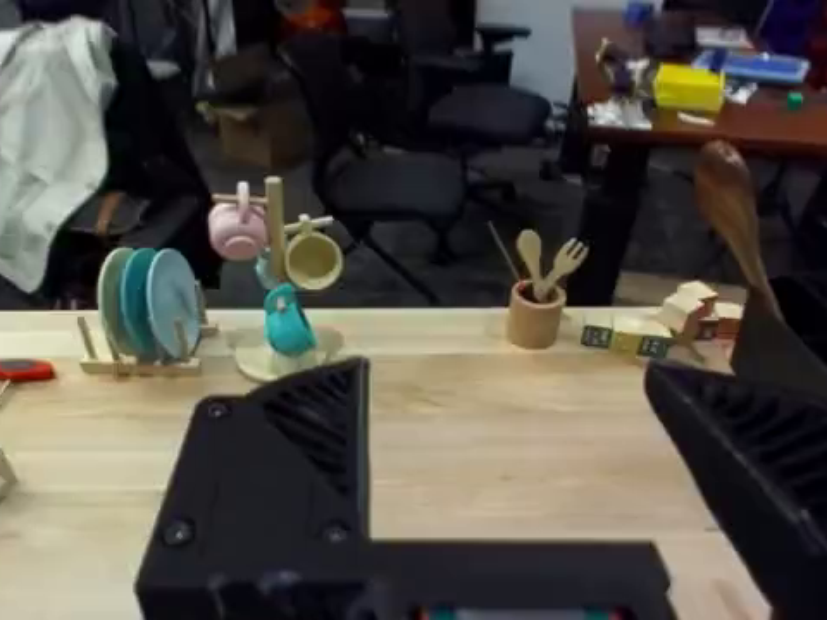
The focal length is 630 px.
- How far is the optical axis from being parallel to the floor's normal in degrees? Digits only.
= 54
